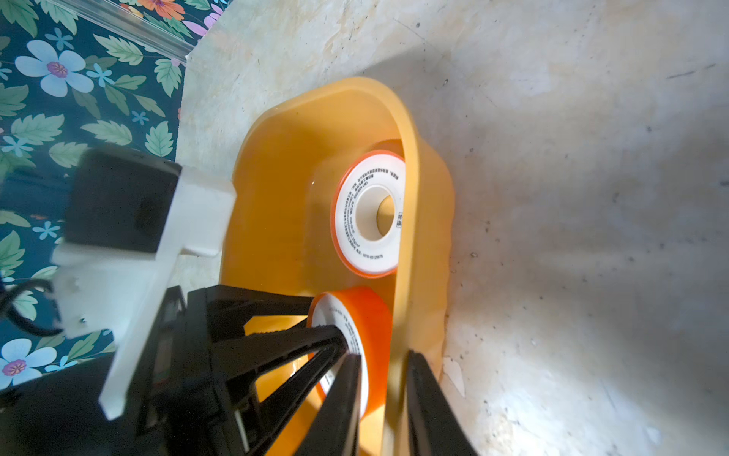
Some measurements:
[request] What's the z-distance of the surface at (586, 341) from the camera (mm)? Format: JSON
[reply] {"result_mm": 109}
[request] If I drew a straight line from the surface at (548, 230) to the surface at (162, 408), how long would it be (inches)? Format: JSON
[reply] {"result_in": 6.9}
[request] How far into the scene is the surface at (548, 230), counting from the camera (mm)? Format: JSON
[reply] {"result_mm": 121}
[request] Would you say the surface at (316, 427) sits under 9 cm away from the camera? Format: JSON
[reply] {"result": true}
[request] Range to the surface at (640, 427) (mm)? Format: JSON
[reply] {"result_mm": 97}
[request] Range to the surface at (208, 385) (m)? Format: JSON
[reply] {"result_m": 0.099}
